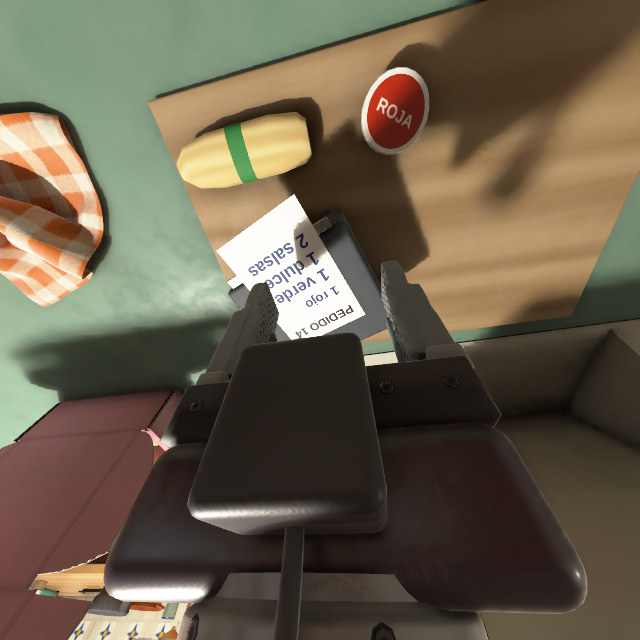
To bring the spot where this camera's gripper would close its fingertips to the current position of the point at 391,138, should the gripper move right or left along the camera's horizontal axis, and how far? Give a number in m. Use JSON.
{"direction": "right", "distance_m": 0.052}

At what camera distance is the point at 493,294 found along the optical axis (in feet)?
0.914

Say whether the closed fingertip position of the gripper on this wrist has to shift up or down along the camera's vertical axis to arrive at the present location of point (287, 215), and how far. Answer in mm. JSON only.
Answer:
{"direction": "up", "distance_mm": 55}

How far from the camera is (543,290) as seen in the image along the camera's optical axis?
0.274 metres

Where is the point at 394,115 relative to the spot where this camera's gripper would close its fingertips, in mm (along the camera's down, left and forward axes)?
(-132, -52, 14)

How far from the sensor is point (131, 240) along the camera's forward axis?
0.865ft

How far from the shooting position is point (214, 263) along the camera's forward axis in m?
0.276

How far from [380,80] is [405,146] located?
0.147 feet

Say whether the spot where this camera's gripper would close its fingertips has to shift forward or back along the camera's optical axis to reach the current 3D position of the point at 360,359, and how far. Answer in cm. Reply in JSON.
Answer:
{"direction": "back", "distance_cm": 10.7}

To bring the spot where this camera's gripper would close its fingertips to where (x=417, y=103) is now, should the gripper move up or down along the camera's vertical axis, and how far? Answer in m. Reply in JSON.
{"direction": "up", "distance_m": 0.137}

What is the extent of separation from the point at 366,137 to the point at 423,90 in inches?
1.80

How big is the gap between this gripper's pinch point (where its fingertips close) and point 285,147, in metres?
0.127

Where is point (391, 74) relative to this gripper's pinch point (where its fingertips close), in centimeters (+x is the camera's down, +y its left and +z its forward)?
(-15.0, -4.6, 0.2)

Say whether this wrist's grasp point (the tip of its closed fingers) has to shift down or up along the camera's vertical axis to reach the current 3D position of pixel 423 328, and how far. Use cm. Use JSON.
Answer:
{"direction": "down", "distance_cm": 2.4}

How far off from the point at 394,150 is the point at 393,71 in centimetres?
4.5

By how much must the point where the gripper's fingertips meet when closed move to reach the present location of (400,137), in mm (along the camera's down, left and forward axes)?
(-121, -59, 21)

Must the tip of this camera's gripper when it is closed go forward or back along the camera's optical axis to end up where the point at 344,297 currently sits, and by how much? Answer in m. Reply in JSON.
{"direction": "forward", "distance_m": 0.045}

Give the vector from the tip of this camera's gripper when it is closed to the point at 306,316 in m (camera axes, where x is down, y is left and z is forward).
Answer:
(0.017, 0.016, 0.056)

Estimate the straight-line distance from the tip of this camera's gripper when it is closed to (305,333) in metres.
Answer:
0.077

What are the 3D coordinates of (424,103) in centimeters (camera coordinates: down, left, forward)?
(-15.8, -7.6, 16.7)
